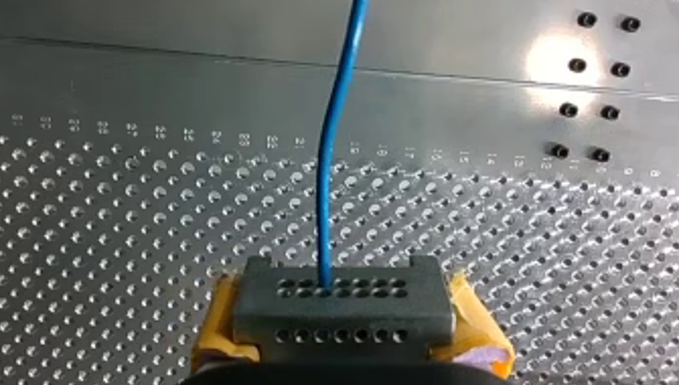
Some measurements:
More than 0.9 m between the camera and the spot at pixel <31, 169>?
No
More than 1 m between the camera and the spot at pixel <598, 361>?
No
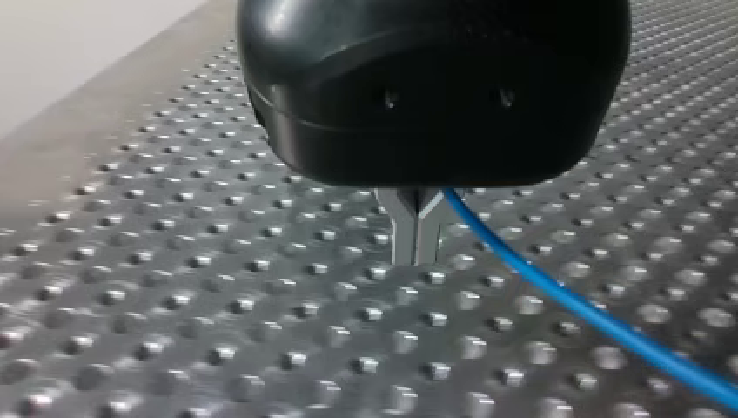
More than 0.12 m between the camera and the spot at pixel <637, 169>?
Yes
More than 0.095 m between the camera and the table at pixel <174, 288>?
Yes
